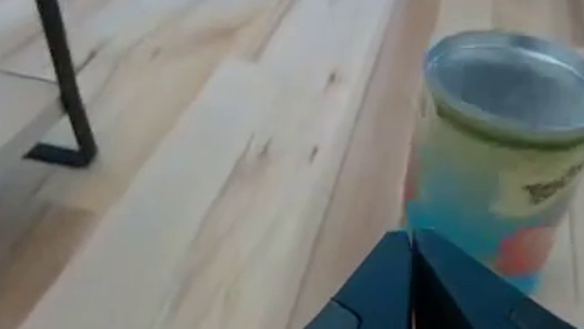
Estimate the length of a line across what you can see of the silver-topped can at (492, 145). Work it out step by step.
Actual span: about 6.1 cm
Opposite edges: (421, 114), (576, 182)
Span in pixels = sqrt((576 - 421)^2 + (182 - 114)^2) = 169 px
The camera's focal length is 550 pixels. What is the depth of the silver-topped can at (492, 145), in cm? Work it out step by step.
Depth = focal length * actual span / span in pixels = 550 * 6.1 / 169 = 19.9 cm
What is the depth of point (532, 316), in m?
0.069
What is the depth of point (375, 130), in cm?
32.8
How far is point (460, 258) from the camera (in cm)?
9.1
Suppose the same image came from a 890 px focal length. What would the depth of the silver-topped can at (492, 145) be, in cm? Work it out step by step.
Depth = focal length * actual span / span in pixels = 890 * 6.1 / 169 = 32.1 cm
